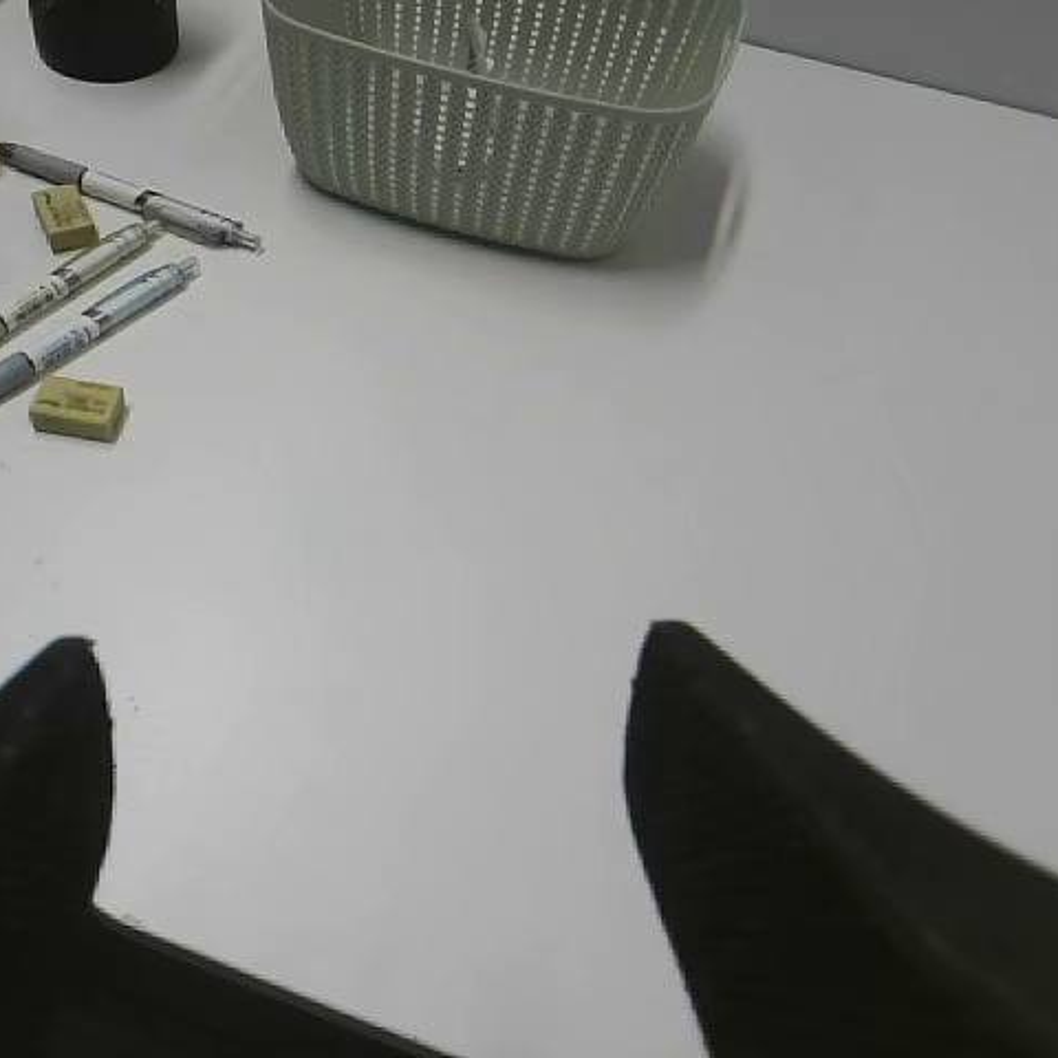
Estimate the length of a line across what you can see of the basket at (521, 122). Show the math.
Actual span ≈ 18.6 cm
Edge pixels: (285, 128), (697, 128)
Apparent span = 697 - 285 = 412 px
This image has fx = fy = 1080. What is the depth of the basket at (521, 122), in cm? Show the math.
Depth = focal length * actual span / apparent span = 1080 * 18.6 / 412 = 48.8 cm
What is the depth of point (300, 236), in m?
0.515
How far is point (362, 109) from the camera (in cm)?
47.6
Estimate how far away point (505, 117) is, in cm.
45.4
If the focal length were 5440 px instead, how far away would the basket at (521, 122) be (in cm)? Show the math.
Depth = focal length * actual span / apparent span = 5440 * 18.6 / 412 = 245.6 cm
